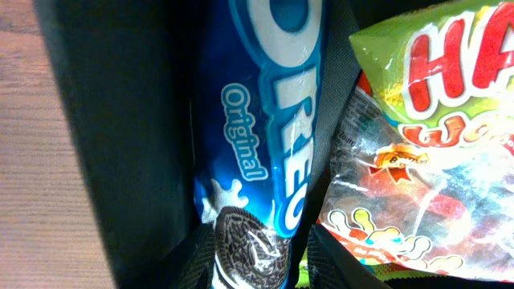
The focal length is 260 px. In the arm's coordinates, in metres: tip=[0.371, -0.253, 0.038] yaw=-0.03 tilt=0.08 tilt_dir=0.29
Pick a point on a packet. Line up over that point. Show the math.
Packet: pixel (416, 213)
Going straight down, the gripper lands at: (256, 237)
Offset right in the image ≈ 0.068 m
Offset up in the image ≈ -0.001 m
Image right, in the arm's axes = (cos(yaw), sin(yaw)) = (cos(-0.03), sin(-0.03)) = (1.000, -0.030)
Image up, in the arm's axes = (-sin(yaw), cos(yaw)) = (0.030, 1.000)
Move = offset right × image right + offset up × image up = 0.068 × (1.000, -0.030) + (-0.001) × (0.030, 1.000) = (0.068, -0.003) m
Target = tip + move = (0.371, -0.253) + (0.068, -0.003) = (0.439, -0.256) m
Length of the move = √(0.068² + (-0.003)²) = 0.068 m
Lined up before the move (within 0.02 m)? 0.068 ≥ 0.02, so no
